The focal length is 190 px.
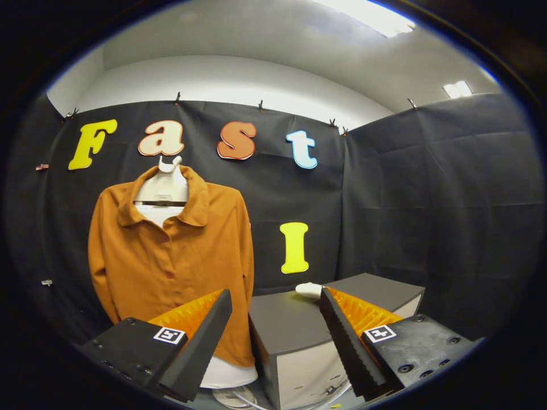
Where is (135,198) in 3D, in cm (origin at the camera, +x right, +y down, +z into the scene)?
(-32.5, -2.2, 35.2)

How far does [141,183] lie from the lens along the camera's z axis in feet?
1.188

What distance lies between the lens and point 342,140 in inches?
52.07

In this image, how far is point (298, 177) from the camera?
1.069 metres

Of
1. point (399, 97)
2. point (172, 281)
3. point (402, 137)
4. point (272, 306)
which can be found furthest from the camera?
point (399, 97)

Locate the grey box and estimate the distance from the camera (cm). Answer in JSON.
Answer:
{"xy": [296, 330], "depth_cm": 34.1}

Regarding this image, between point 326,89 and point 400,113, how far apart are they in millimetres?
1523

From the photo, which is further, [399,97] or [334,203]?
[399,97]

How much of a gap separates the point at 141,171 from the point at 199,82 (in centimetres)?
126.8

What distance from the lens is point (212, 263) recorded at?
15.58 inches

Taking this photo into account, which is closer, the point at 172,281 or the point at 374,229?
the point at 172,281

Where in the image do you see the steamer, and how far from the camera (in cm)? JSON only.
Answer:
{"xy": [309, 290], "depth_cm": 49.2}

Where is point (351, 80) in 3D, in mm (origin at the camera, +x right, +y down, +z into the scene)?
(1188, -2265, 2078)

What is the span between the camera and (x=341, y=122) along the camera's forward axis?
1.404 meters

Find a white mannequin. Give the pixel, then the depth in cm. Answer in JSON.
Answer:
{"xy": [164, 185], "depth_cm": 39.5}

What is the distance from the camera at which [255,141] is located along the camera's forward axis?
0.980 m

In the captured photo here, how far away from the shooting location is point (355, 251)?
110.4 centimetres

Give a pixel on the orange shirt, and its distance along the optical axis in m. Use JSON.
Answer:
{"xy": [171, 256], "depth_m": 0.355}

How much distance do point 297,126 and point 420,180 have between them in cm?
86.0

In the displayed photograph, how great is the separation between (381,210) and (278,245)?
26.75 inches

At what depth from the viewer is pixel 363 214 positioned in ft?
3.637
